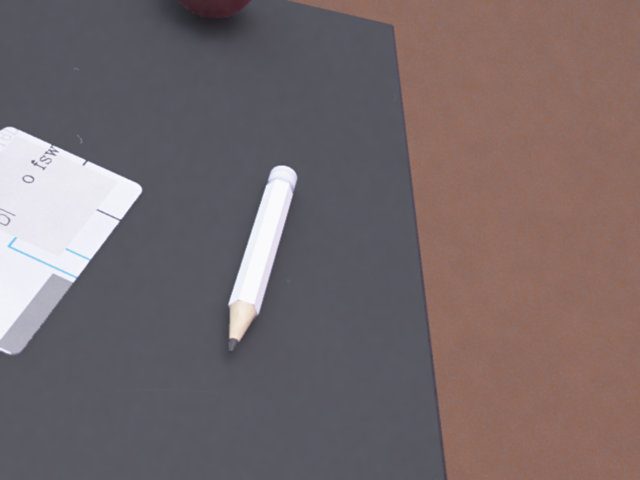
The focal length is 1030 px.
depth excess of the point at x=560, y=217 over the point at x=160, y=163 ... 1293mm
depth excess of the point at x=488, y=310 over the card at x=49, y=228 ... 1137mm
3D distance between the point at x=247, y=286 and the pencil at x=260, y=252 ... 17mm
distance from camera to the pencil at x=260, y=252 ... 345mm
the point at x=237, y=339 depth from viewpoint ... 321mm
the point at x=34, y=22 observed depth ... 411mm
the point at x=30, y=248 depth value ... 331mm
